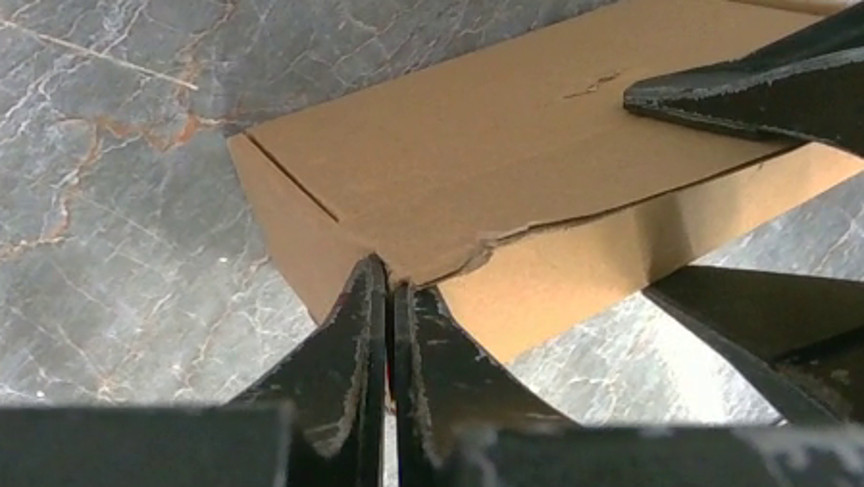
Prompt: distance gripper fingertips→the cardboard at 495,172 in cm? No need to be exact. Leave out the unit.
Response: 5

